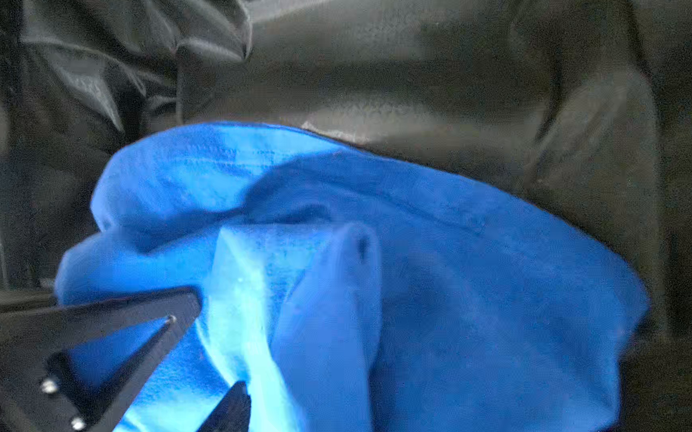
Give the depth of the surface at <61, 331> relative to the camera. Use meters.
=> 0.087 metres
Based on this photo, what's the distance between the surface at <61, 331> and the surface at <141, 242>, in meters?
=> 0.043 metres
For this image, determine the depth of the surface at <437, 149>. Use meters.
=> 0.122 metres
depth of the surface at <24, 256>
Use meters.
=> 0.154 metres
